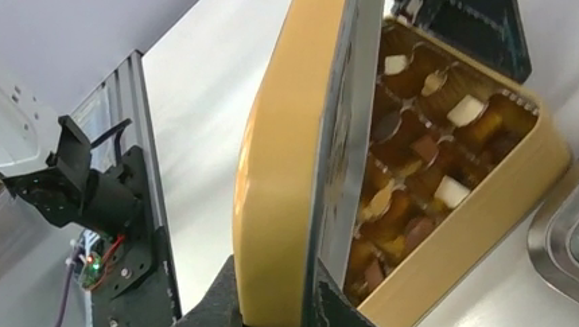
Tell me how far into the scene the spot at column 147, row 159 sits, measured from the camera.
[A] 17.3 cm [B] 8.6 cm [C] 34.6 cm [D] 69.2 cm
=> D
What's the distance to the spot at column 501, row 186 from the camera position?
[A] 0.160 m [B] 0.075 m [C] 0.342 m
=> C
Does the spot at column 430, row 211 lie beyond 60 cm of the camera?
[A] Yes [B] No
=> B
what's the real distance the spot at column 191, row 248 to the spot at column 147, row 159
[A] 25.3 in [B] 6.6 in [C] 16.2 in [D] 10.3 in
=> B
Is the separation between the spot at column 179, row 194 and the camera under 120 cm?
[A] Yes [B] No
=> A
